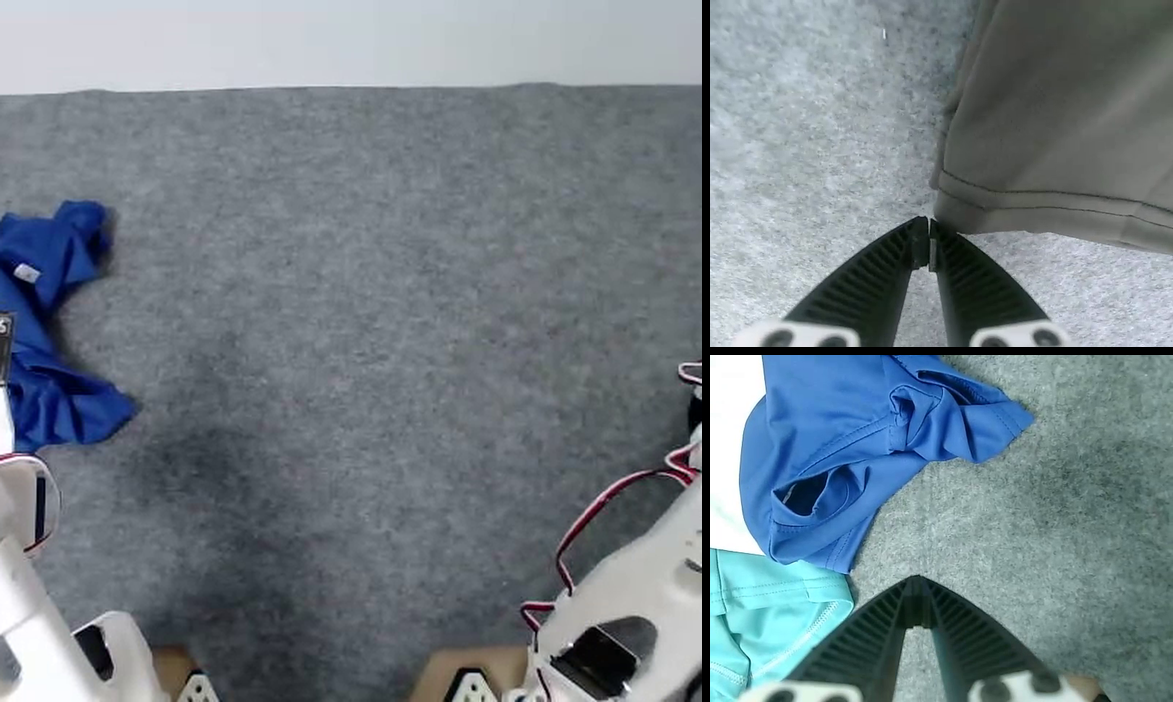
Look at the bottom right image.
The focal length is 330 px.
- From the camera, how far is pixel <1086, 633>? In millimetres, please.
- 220 mm
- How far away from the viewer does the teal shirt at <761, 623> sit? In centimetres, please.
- 26.5 cm
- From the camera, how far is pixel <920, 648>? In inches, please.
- 9.6 in
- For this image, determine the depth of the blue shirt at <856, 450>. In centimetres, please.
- 23.2 cm
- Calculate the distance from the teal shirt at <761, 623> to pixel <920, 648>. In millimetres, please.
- 132 mm
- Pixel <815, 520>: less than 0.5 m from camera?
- yes
